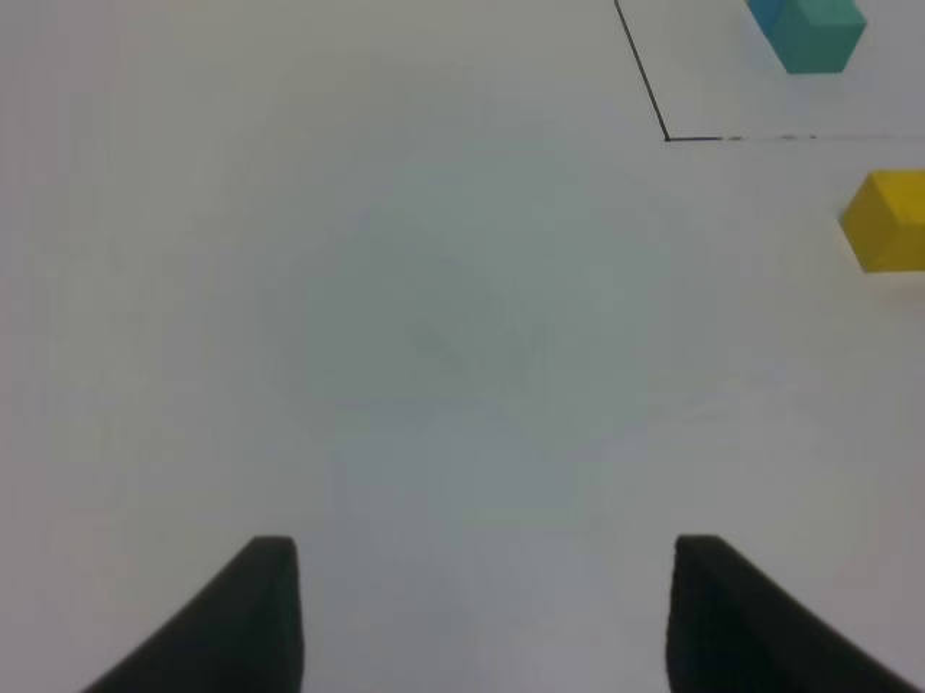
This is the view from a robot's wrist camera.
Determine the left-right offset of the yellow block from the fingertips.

Around 219 mm right.

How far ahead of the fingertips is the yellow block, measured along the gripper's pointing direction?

The yellow block is 358 mm ahead.

